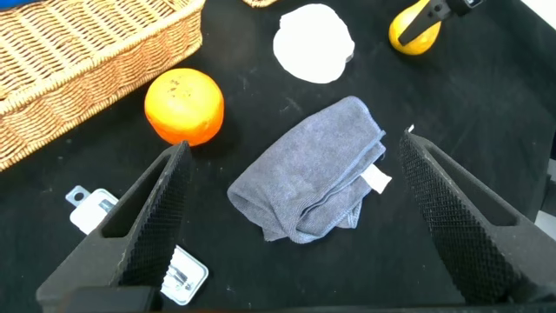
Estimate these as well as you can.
Question: For this image, determine the depth of the orange at (184, 99). Give it in inches.
Answer: 9.2

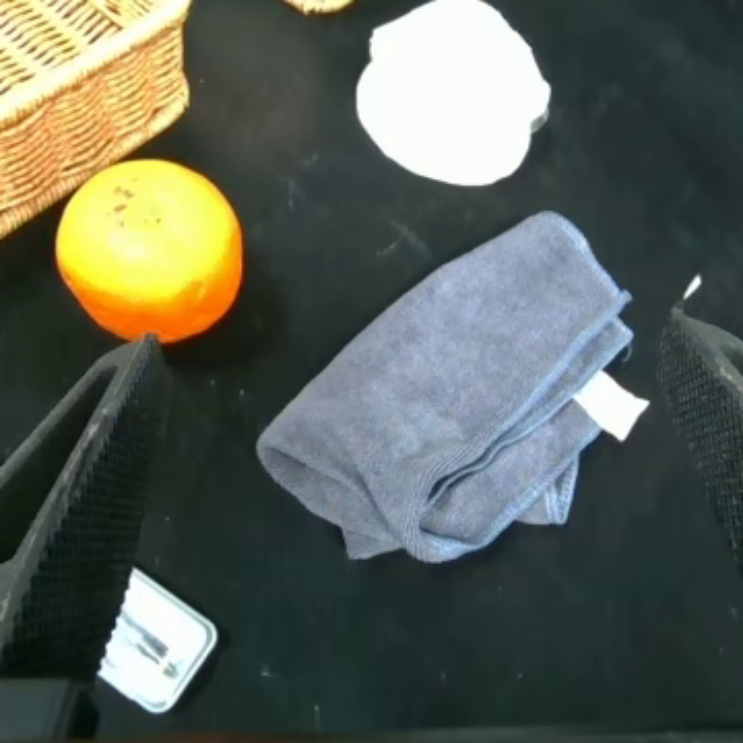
Question: For this image, determine the depth of the grey towel. Give it in inches.
Answer: 10.6

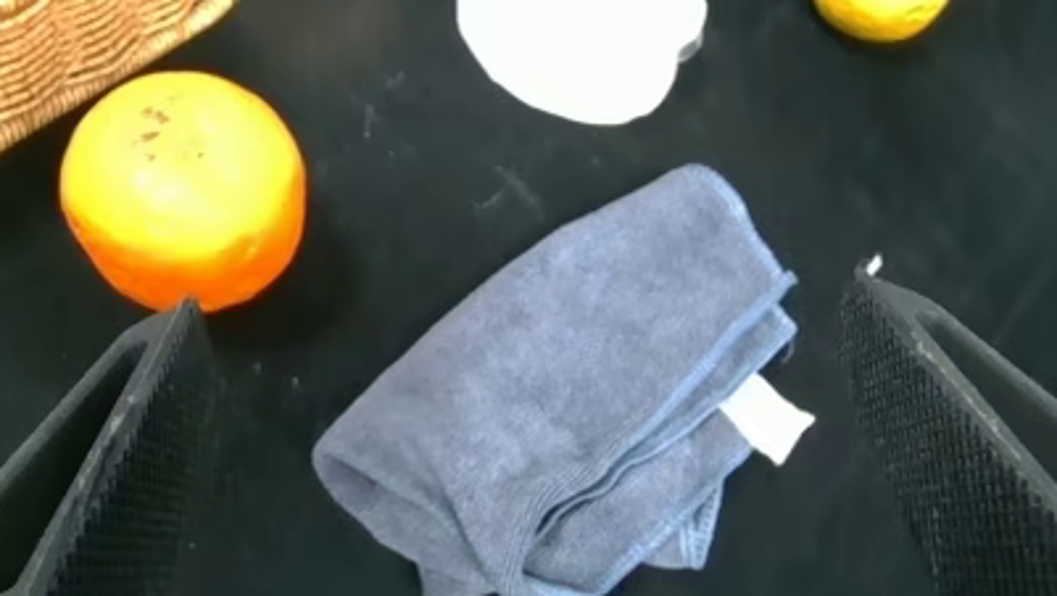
Question: For this image, determine the depth of the small white tag at (768, 417). Give it in inches.
Answer: 12.1

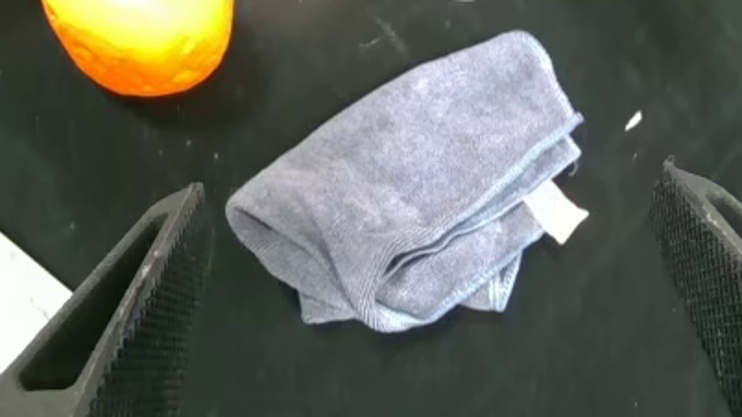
Question: For this image, determine the depth of the small white tag at (562, 216). Give it in inches.
Answer: 11.9

